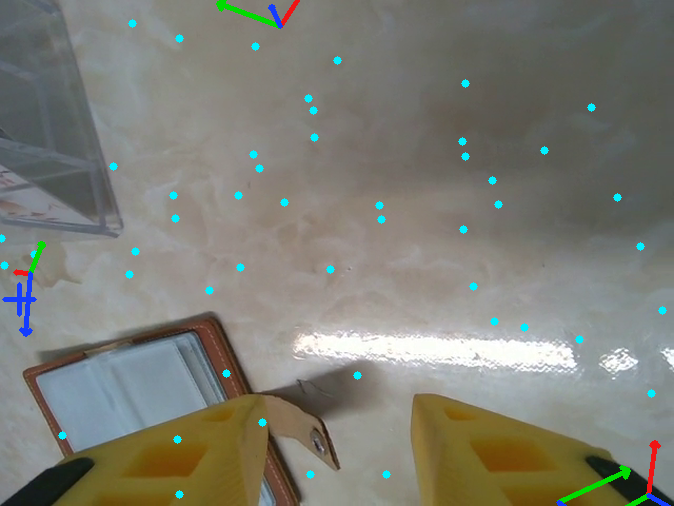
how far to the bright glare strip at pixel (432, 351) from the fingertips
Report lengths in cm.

6.4 cm

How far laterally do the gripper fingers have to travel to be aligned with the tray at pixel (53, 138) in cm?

left by 11.6 cm

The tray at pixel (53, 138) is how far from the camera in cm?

16.7 cm

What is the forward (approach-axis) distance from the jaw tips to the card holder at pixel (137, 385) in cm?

8.9 cm

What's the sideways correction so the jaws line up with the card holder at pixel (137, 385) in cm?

left by 10.0 cm

